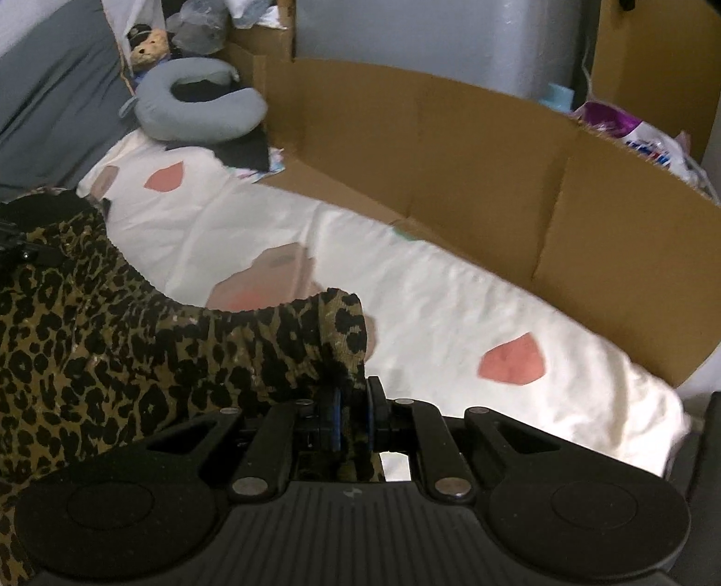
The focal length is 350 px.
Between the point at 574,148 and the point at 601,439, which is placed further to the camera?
the point at 574,148

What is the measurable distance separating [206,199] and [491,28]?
1.521 feet

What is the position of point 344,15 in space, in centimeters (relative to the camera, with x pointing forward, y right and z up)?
(42.5, -2.5, 45.2)

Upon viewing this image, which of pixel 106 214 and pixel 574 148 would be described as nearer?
pixel 574 148

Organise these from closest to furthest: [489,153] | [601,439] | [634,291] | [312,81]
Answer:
1. [601,439]
2. [634,291]
3. [489,153]
4. [312,81]

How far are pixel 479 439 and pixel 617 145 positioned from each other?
0.978 feet

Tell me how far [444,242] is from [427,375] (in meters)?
0.222

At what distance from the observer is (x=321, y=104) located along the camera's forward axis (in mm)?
524

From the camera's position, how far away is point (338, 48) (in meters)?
0.468

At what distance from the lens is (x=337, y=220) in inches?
17.46

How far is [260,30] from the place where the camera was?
0.496m

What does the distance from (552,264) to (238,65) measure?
2.312 feet

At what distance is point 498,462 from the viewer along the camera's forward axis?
0.203 ft

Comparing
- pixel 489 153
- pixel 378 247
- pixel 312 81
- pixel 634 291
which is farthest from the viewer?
pixel 312 81

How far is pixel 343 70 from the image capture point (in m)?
0.451

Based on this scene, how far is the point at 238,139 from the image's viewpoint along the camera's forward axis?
56.3 cm

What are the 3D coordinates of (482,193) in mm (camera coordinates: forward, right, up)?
(376, 143, 117)

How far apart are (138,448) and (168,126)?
619 mm

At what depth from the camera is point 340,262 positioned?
0.385 m

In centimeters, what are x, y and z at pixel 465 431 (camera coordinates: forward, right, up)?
(8.1, 2.7, -3.6)

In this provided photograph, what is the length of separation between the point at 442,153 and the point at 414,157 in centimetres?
5.0

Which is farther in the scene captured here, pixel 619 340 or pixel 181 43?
pixel 181 43

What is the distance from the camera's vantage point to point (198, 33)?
506 mm
